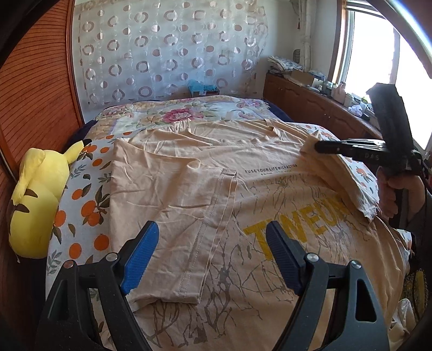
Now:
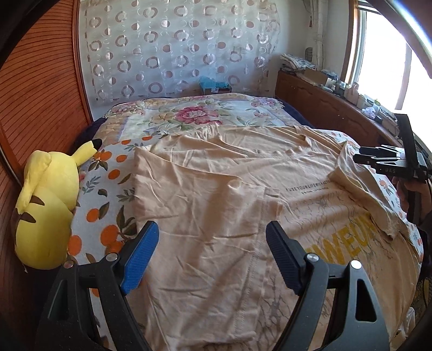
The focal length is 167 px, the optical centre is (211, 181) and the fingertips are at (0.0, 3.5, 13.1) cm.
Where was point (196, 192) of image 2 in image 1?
[160, 172]
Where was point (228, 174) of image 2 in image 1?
[189, 157]
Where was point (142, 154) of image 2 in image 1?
[120, 144]
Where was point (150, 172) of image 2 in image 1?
[126, 158]
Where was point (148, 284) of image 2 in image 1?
[112, 243]
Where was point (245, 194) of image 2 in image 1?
[201, 172]
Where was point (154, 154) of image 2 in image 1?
[130, 144]
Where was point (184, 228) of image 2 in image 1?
[147, 199]
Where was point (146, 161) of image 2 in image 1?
[123, 149]
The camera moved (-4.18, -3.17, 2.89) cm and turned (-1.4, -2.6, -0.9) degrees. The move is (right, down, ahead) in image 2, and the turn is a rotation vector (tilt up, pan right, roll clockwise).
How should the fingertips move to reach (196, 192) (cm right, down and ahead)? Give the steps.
In image 1: (160, 172)
Lens distortion: small
With the camera's turn undone = (160, 172) rotated by (1.4, 2.6, 0.9) degrees = (168, 167)
Parallax in x = 168 - 196 = -28 px
Pixels from centre = 168 - 211 = -43 px
Depth = (focal length · move right - pixels from centre · move ahead) / parallax = (167 · (-4.18) - (-43) · 2.89) / (-28) = (-698.06 - (-124.27)) / (-28) = -573.79 / (-28) = 20.5 cm
Right of the camera = (x - centre x) · depth / focal length = (196 - 211) · 20.5 / 167 = -1.8 cm
Down from the camera = (y - centre y) · depth / focal length = (192 - 181) · 20.5 / 167 = 1.4 cm
From the fingertips = (right, down, depth) - fingertips = (-1.8, 1.4, 20.5) - (0.0, 3.5, 13.1) = (-1.8, -2.1, 7.4) cm
Between the fingers? no
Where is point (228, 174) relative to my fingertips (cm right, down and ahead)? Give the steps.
In image 1: (189, 157)
Lens distortion: small
With the camera's turn undone = (189, 157) rotated by (1.4, 2.6, 0.9) degrees = (197, 153)
Parallax in x = 197 - 228 = -31 px
Pixels from centre = 197 - 211 = -14 px
Depth = (focal length · move right - pixels from centre · move ahead) / parallax = (167 · (-4.18) - (-14) · 2.89) / (-31) = (-698.06 - (-40.46)) / (-31) = -657.6 / (-31) = 21.2 cm
Right of the camera = (x - centre x) · depth / focal length = (228 - 211) · 21.2 / 167 = 2.2 cm
Down from the camera = (y - centre y) · depth / focal length = (174 - 181) · 21.2 / 167 = -0.9 cm
From the fingertips = (right, down, depth) - fingertips = (2.2, -0.9, 21.2) - (0.0, 3.5, 13.1) = (2.2, -4.4, 8.1) cm
Between the fingers? no
